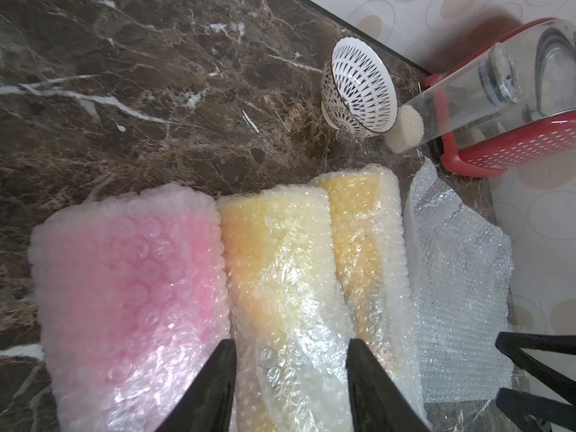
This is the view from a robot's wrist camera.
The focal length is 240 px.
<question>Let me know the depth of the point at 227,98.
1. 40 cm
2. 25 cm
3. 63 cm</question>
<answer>2. 25 cm</answer>
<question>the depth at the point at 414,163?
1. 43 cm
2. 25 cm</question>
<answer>1. 43 cm</answer>
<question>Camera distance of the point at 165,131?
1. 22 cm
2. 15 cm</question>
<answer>1. 22 cm</answer>
